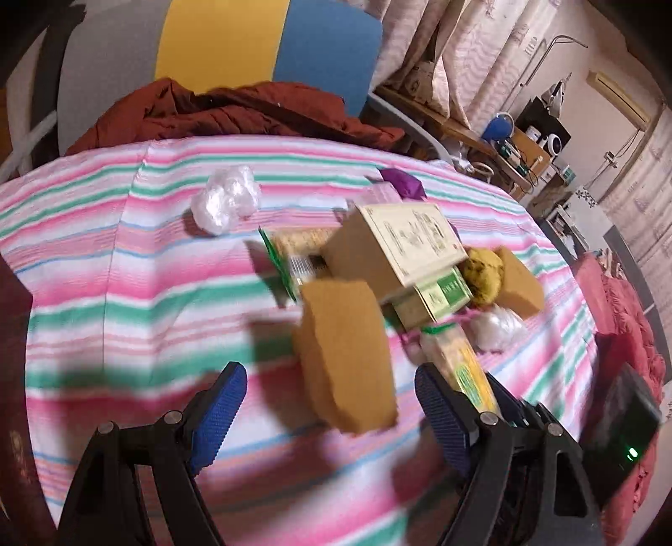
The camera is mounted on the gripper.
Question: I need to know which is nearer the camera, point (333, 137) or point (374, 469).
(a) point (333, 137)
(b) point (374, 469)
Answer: b

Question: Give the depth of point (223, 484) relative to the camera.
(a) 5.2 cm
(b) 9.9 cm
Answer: b

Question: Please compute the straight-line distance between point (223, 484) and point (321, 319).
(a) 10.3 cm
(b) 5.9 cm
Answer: a

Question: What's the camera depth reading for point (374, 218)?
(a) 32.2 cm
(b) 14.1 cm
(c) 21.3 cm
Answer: b

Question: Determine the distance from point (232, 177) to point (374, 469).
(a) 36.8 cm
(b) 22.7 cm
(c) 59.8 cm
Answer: b

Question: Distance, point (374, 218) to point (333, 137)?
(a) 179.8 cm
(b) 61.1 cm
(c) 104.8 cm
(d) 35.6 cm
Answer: d

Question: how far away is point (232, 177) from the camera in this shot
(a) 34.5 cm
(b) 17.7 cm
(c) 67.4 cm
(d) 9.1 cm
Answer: b

